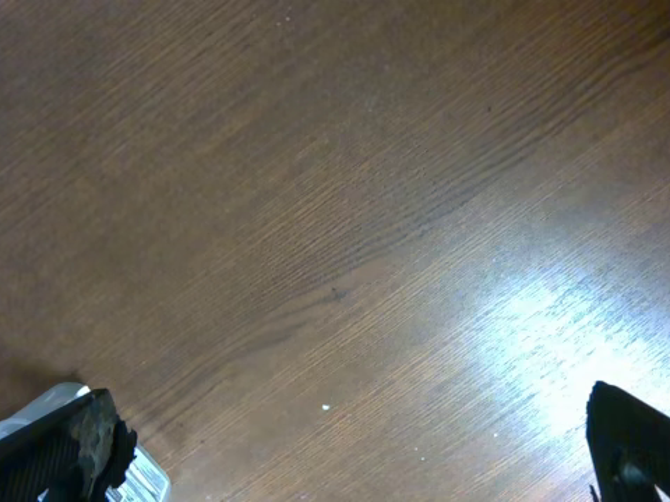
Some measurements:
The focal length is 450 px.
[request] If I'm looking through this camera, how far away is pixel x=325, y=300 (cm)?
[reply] Roughly 32.1 cm.
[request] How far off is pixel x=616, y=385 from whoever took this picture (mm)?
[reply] Roughly 348 mm.
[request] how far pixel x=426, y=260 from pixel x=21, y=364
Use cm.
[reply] Roughly 29.0 cm.
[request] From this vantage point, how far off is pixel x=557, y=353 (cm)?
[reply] Roughly 34.1 cm.
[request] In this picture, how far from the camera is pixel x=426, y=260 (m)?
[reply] Roughly 0.324 m.
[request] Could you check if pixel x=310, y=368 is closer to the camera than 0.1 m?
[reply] No.
